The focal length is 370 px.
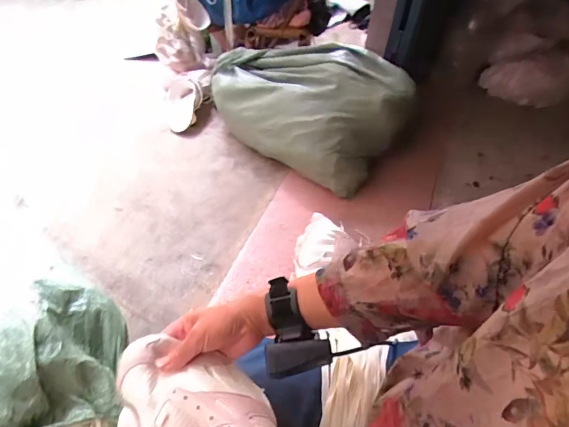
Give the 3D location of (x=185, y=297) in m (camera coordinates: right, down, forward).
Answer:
(-0.264, 0.222, 0.993)

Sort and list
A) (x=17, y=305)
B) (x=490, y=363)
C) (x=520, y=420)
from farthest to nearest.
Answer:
(x=17, y=305) > (x=490, y=363) > (x=520, y=420)

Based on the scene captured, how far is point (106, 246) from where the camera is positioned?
3.907 feet

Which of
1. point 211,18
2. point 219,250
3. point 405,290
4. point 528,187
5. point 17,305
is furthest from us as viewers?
point 211,18

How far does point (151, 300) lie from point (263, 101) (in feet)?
2.421

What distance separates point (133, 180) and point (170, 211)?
0.275m

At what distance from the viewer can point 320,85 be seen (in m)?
1.215

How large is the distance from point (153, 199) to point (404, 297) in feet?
3.665

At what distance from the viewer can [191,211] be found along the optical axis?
1255 mm

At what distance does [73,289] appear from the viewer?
79.3 centimetres

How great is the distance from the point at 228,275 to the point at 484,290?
0.857 meters

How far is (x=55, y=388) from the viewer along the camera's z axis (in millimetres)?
696

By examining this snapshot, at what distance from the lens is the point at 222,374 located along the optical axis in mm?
390

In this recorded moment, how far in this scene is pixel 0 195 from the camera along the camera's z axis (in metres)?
1.322

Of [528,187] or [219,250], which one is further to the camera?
[219,250]

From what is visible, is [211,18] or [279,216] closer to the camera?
[279,216]

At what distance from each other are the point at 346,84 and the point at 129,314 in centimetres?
92.7

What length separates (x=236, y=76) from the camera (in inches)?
53.89

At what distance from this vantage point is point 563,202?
242mm

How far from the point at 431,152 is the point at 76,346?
4.524 ft

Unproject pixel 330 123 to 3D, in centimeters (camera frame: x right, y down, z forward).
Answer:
(14.4, -28.5, 117.8)

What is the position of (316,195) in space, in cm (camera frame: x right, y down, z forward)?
(11.2, -6.4, 129.4)

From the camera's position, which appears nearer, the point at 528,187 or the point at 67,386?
the point at 528,187
